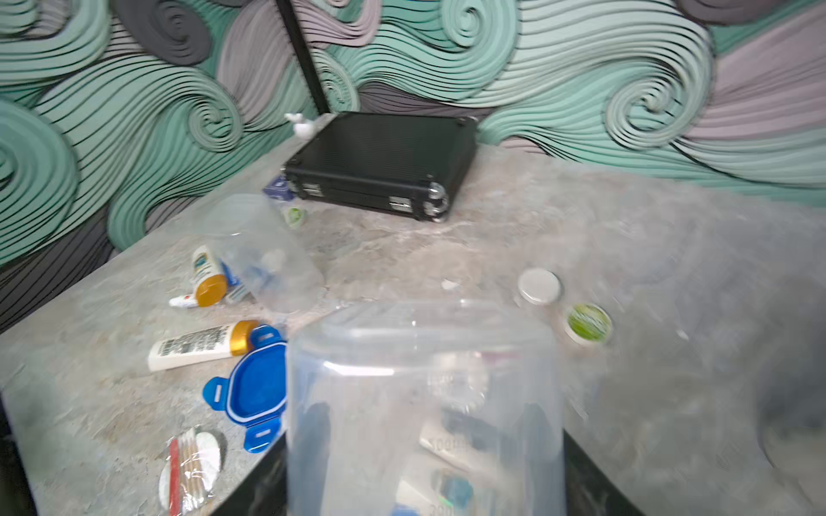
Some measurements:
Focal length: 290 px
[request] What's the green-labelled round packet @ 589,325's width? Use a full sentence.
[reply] The estimated width of the green-labelled round packet @ 589,325 is 5.1 centimeters.
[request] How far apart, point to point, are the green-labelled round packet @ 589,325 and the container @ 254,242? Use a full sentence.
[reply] The distance separating the green-labelled round packet @ 589,325 and the container @ 254,242 is roughly 37.3 centimeters.
